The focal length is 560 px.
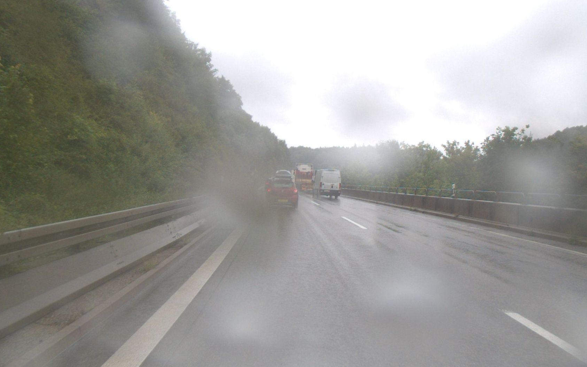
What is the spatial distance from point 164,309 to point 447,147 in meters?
41.3

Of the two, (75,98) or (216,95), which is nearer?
(75,98)

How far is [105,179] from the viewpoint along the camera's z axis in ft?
59.3

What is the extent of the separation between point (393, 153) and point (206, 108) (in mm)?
24606

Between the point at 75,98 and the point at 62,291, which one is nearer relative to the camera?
the point at 62,291

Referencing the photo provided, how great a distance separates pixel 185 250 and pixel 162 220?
1.82 m

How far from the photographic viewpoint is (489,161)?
112ft

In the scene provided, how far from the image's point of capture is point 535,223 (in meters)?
18.4

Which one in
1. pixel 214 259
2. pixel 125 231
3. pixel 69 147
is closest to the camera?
pixel 125 231

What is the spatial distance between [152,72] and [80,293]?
33797 millimetres

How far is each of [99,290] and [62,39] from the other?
56.9ft

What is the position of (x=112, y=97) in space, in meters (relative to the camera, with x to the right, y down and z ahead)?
(-7.31, -3.33, 23.01)

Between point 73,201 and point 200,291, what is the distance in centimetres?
642

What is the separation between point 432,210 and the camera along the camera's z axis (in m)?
28.6

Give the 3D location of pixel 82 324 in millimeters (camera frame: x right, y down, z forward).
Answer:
(-2059, 1311, 5569)

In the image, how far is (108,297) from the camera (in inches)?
279

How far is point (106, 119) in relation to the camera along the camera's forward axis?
22.2 metres

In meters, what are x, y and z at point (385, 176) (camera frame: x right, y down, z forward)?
(10.63, -0.78, 64.74)

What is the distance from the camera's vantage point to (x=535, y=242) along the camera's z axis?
14898mm

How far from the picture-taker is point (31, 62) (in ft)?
55.5

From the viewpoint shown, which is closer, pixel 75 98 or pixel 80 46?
pixel 75 98

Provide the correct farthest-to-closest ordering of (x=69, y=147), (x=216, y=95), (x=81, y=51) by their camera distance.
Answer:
(x=216, y=95), (x=81, y=51), (x=69, y=147)

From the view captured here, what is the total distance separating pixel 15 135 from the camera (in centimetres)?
1179
